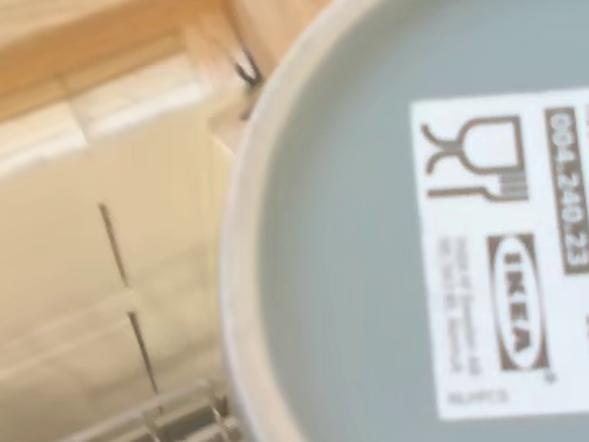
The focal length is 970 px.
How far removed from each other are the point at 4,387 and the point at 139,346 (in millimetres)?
92

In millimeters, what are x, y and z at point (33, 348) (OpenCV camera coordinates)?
(-144, 70, 541)

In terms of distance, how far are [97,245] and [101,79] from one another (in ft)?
0.344

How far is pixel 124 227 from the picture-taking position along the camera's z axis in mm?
446

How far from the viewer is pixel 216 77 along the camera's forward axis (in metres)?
0.372

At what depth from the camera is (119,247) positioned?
464mm

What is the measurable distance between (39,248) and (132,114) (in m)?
0.093

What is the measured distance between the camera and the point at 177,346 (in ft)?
2.252

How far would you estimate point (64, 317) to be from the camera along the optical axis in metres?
0.519

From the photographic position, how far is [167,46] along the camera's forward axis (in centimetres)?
37.4

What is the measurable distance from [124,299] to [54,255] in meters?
0.105

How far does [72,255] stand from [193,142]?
0.091 metres

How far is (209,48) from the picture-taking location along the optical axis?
0.376 metres

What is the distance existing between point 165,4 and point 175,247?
167 mm

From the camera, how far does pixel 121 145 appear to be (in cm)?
37.1

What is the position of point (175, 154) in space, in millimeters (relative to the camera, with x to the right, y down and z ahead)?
(-48, -27, 399)

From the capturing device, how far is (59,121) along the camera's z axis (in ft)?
1.184

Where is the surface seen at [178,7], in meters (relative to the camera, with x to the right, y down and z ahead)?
(-0.042, -0.078, 0.363)
